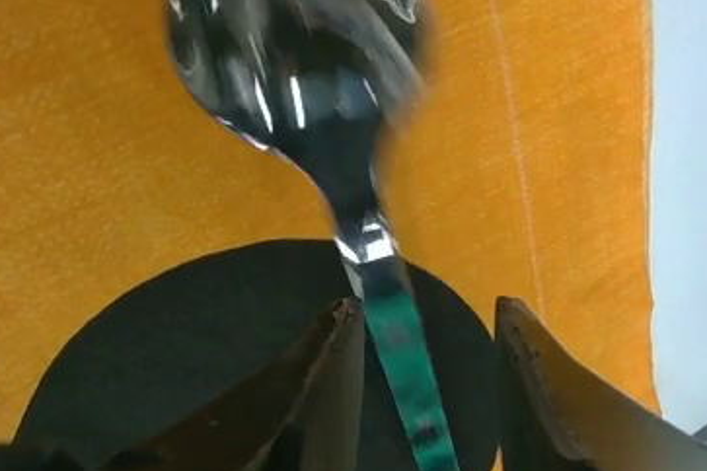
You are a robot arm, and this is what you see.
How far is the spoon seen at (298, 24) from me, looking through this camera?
It's about 4.3 in away.
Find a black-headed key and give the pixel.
I can't find the black-headed key in this picture.
